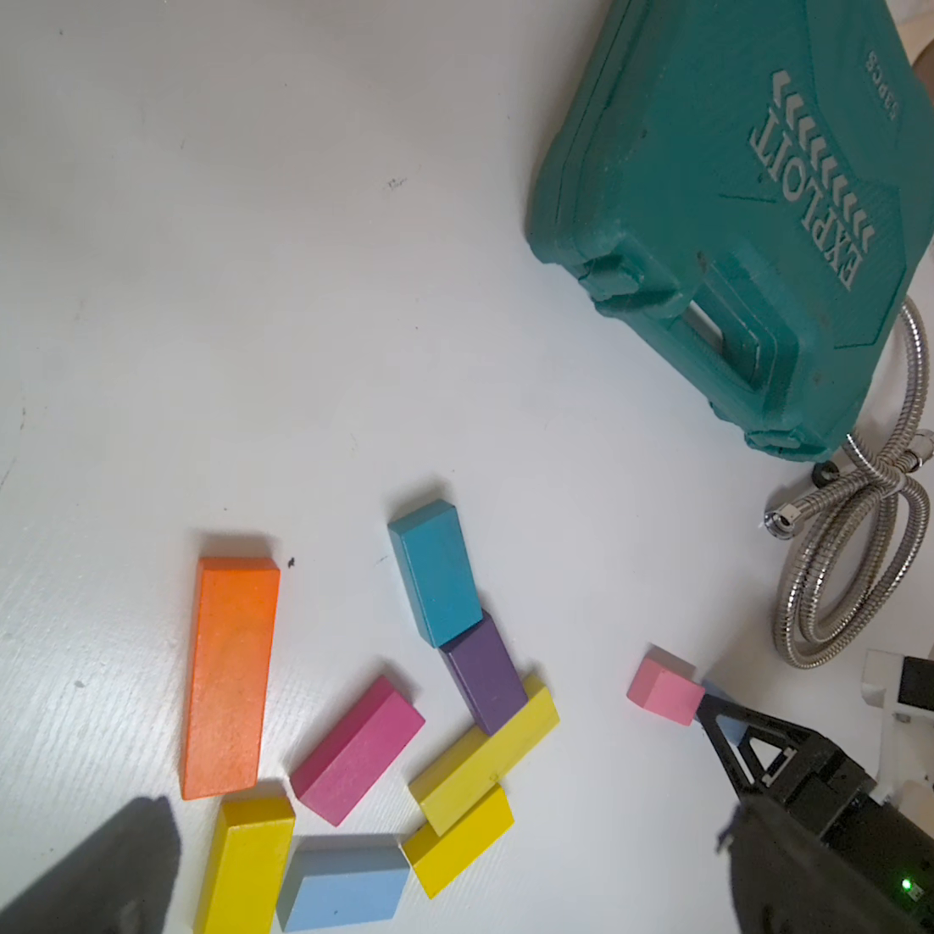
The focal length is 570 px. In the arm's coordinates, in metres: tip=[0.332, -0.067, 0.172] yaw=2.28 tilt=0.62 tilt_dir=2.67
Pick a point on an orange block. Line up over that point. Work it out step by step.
Orange block: pixel (236, 602)
Spot straight below the gripper: (238, 569)
Gap right in the image ≈ -0.001 m
Gap up in the image ≈ -0.012 m
Image right, in the arm's axes = (cos(yaw), sin(yaw)) = (cos(2.28), sin(2.28)) = (-0.651, 0.759)
Image up, in the arm's axes = (-sin(yaw), cos(yaw)) = (-0.759, -0.651)
Move = gap right · image right + gap up · image up = -0.001 · (-0.651, 0.759) + (-0.012) · (-0.759, -0.651) = (0.010, 0.007) m
Target = tip + move = (0.332, -0.067) + (0.010, 0.007) = (0.342, -0.060) m
Distance to move = √(0.010² + 0.007²) = 0.012 m
Lined up already (within 0.02 m)? 0.012 < 0.02, so yes
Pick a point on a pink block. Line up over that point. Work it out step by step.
Pink block: pixel (366, 739)
Spot straight below the gripper: (238, 569)
Gap right in the image ≈ 0.049 m
Gap up in the image ≈ -0.088 m
Image right, in the arm's axes = (cos(yaw), sin(yaw)) = (cos(2.28), sin(2.28)) = (-0.651, 0.759)
Image up, in the arm's axes = (-sin(yaw), cos(yaw)) = (-0.759, -0.651)
Move = gap right · image right + gap up · image up = 0.049 · (-0.651, 0.759) + (-0.088) · (-0.759, -0.651) = (0.035, 0.094) m
Target = tip + move = (0.332, -0.067) + (0.035, 0.094) = (0.367, 0.027) m
Distance to move = √(0.035² + 0.094²) = 0.100 m
Lined up already (within 0.02 m)? 0.100 ≥ 0.02, so no
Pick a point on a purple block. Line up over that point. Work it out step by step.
Purple block: pixel (480, 658)
Spot straight below the gripper: (238, 569)
Gap right in the image ≈ 0.112 m
Gap up in the image ≈ -0.067 m
Image right, in the arm's axes = (cos(yaw), sin(yaw)) = (cos(2.28), sin(2.28)) = (-0.651, 0.759)
Image up, in the arm's axes = (-sin(yaw), cos(yaw)) = (-0.759, -0.651)
Move = gap right · image right + gap up · image up = 0.112 · (-0.651, 0.759) + (-0.067) · (-0.759, -0.651) = (-0.022, 0.129) m
Target = tip + move = (0.332, -0.067) + (-0.022, 0.129) = (0.310, 0.062) m
Distance to move = √((-0.022)² + 0.129²) = 0.131 m
Lined up already (within 0.02 m)? 0.131 ≥ 0.02, so no
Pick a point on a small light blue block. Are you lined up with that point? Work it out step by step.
Small light blue block: pixel (344, 887)
Spot straight below the gripper: (238, 569)
Gap right in the image ≈ 0.036 m
Gap up in the image ≈ -0.160 m
Image right, in the arm's axes = (cos(yaw), sin(yaw)) = (cos(2.28), sin(2.28)) = (-0.651, 0.759)
Image up, in the arm's axes = (-sin(yaw), cos(yaw)) = (-0.759, -0.651)
Move = gap right · image right + gap up · image up = 0.036 · (-0.651, 0.759) + (-0.160) · (-0.759, -0.651) = (0.098, 0.131) m
Target = tip + move = (0.332, -0.067) + (0.098, 0.131) = (0.430, 0.064) m
Distance to move = √(0.098² + 0.131²) = 0.164 m
Lined up (within 0.02 m)? 0.164 ≥ 0.02, so no
